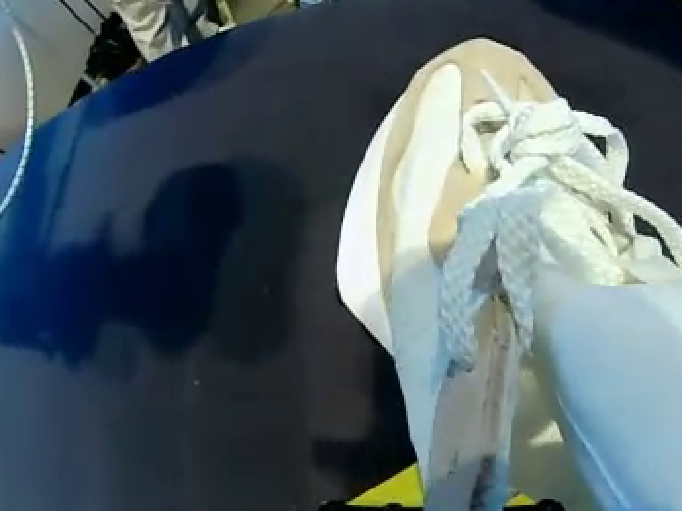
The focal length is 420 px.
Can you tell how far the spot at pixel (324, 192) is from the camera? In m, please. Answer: 0.254 metres
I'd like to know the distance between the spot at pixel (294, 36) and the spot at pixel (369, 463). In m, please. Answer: 0.318 metres
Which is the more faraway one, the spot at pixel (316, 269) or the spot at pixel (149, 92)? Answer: the spot at pixel (149, 92)
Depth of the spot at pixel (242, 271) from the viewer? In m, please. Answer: 0.259 metres
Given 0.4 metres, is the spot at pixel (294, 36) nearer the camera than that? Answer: yes
